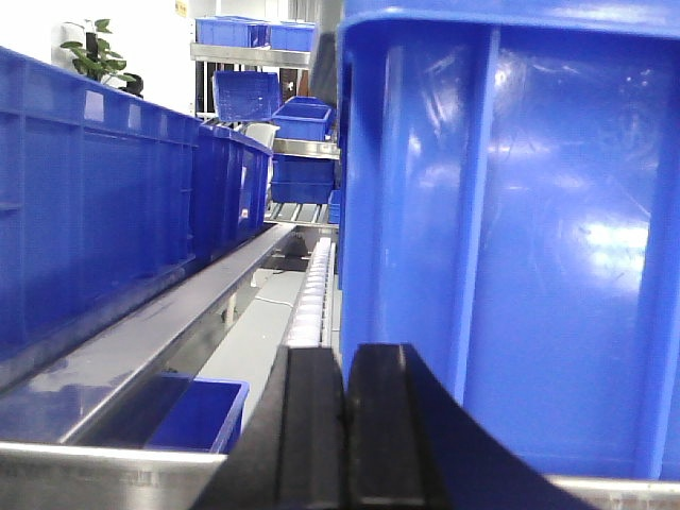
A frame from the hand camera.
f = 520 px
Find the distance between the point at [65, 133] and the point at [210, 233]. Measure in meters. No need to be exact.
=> I'd say 0.34 m.
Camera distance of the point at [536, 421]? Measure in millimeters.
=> Maybe 198 mm.
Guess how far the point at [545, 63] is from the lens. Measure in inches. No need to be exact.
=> Depth: 6 in.
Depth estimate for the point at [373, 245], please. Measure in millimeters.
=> The point at [373, 245] sits about 195 mm away.
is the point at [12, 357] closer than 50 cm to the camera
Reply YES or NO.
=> YES
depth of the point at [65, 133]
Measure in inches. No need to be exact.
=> Maybe 13 in.
